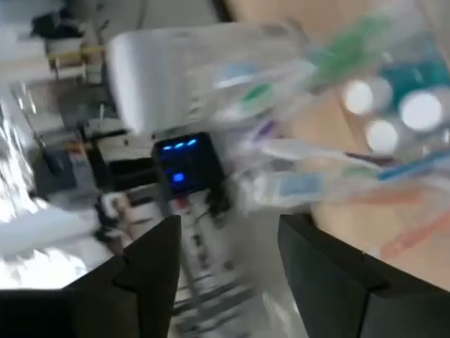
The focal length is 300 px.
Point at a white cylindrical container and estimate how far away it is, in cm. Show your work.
Pixel: (429, 107)
Edge pixels: (427, 90), (434, 129)
Span in pixels = sqrt((434 - 427)^2 + (129 - 90)^2) = 40 px
True span ≈ 2.2 cm
Depth = focal length * true span / span in pixels = 300 * 2.2 / 40 = 16.5 cm
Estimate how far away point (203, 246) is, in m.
2.894
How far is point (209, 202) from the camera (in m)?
2.899
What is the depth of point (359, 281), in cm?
6.1
